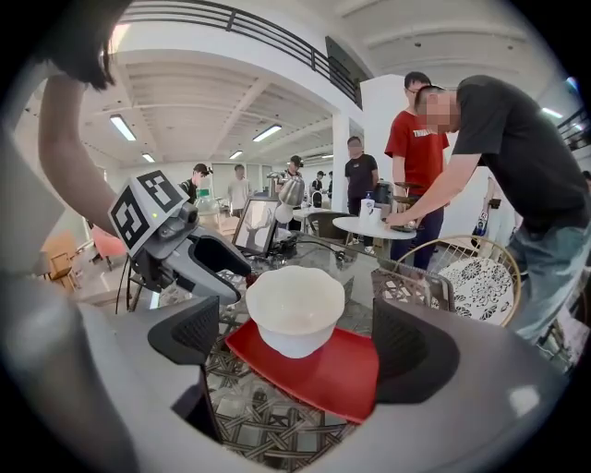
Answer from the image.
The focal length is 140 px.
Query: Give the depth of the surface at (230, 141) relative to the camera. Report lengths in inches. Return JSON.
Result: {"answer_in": 148.8}
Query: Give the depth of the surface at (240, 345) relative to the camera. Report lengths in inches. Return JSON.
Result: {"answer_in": 5.9}
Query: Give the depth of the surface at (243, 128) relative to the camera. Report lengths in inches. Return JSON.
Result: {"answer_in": 119.3}
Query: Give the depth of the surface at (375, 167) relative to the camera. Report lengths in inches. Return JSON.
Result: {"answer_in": 64.6}
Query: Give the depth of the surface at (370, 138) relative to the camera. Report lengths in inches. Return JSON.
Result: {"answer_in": 96.1}
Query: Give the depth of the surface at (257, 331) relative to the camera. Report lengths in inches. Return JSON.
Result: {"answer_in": 6.9}
